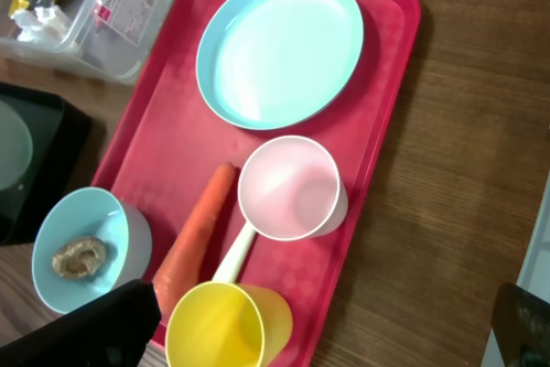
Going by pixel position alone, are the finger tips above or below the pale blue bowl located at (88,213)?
below
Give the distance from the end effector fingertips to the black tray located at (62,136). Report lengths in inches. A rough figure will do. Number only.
17
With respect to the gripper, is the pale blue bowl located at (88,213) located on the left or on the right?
left
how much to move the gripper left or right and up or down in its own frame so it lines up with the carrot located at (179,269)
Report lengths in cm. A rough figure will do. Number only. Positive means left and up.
(13, -15)
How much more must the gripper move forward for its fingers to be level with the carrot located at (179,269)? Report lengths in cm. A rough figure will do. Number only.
18
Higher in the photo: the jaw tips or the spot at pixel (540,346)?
the jaw tips
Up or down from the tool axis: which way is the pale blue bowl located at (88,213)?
down
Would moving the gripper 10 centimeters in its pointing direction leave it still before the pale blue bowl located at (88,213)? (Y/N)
Y
